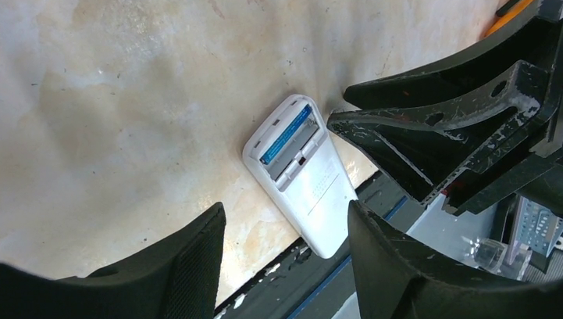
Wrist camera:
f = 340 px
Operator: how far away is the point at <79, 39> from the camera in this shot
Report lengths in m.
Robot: 0.121 metres
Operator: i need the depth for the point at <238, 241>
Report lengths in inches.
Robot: 8.3 inches
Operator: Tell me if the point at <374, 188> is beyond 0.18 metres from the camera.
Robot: Yes
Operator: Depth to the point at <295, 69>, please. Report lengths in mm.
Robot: 199 millimetres
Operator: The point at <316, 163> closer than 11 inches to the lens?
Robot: Yes
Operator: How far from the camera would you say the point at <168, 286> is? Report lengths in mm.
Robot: 74 millimetres
